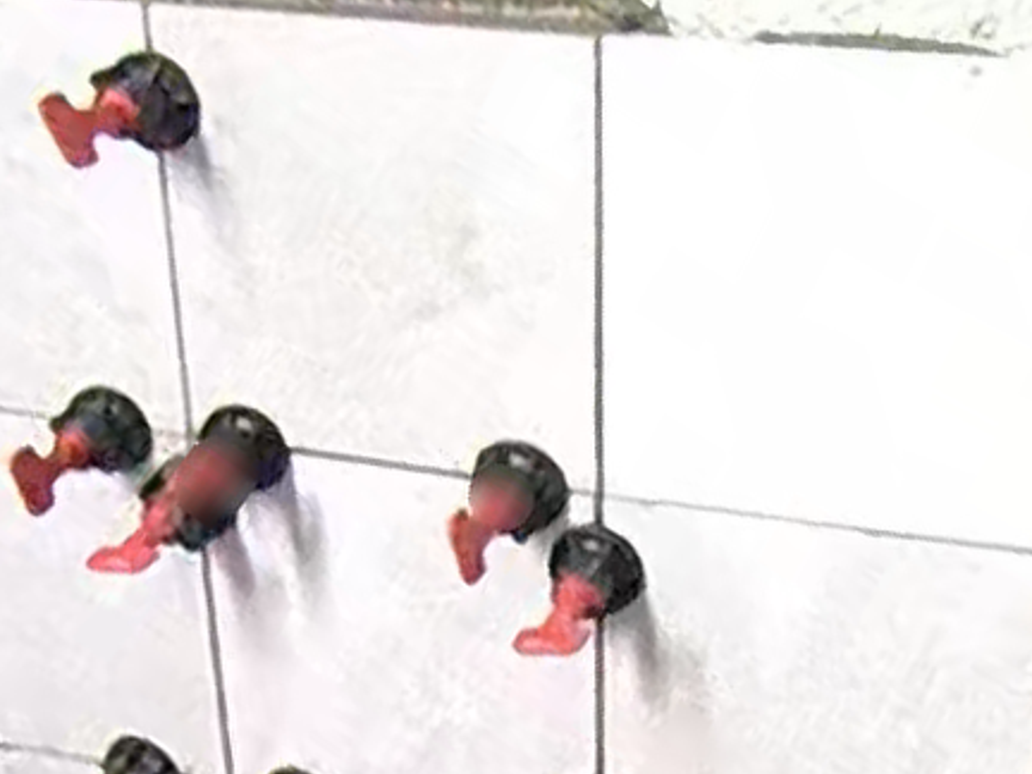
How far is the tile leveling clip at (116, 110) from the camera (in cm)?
45.0
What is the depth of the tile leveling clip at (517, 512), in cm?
47.1
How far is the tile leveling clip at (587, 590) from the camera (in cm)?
47.0
